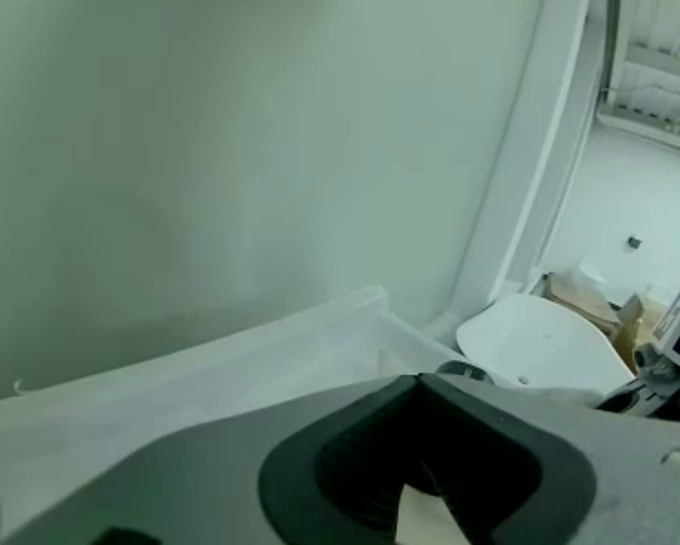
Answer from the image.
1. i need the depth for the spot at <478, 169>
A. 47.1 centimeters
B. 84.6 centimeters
B
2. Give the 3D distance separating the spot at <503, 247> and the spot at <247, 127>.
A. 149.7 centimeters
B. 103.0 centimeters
B
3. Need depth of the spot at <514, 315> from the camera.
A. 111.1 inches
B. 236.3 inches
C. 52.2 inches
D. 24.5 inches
C
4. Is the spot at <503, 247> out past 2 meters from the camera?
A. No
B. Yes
A
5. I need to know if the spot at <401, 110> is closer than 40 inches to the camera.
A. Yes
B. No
A
